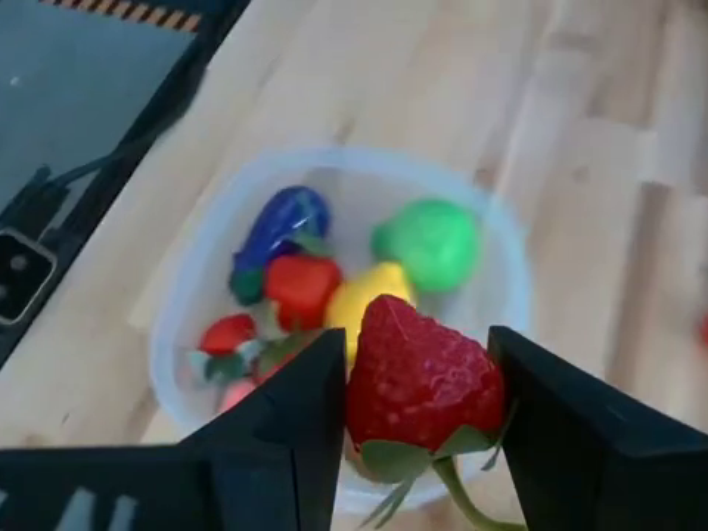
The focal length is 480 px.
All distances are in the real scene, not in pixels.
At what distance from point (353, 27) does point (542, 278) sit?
0.778ft

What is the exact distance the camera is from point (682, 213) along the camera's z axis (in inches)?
11.38

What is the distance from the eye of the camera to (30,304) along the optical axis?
27.4 cm

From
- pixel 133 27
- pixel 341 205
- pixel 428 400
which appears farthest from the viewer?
pixel 133 27

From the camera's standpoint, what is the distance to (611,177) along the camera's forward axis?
302 mm

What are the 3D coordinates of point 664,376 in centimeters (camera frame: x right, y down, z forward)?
(16.9, 6.1, 25.0)

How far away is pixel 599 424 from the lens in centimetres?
6.1

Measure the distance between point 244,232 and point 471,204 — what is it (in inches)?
4.75

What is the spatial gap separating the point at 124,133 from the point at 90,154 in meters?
0.025

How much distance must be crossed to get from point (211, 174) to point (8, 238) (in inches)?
4.53

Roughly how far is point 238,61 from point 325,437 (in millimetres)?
340

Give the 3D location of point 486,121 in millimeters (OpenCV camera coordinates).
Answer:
(91, -98, 325)

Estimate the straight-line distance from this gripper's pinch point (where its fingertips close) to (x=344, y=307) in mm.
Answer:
115

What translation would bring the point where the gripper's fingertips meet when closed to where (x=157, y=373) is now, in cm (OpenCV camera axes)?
(-10.4, 2.9, 10.9)

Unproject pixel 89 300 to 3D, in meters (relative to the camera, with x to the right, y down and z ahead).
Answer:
(-0.153, 0.020, 0.284)

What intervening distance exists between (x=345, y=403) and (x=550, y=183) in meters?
0.258

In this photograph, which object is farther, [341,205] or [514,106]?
[514,106]

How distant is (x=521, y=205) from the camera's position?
0.297 meters

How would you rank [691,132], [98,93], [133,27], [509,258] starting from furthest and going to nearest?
[133,27], [98,93], [691,132], [509,258]

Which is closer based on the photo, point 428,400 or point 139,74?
point 428,400

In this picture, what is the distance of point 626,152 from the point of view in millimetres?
309

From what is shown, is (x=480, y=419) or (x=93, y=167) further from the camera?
(x=93, y=167)

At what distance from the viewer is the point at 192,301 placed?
0.789ft

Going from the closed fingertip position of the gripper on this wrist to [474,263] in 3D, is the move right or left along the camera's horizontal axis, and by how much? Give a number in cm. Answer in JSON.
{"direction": "right", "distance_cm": 4.5}

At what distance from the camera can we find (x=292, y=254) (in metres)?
0.248

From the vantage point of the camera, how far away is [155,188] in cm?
31.3

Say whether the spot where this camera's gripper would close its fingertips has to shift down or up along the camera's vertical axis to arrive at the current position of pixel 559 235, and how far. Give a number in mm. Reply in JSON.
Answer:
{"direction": "up", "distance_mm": 38}
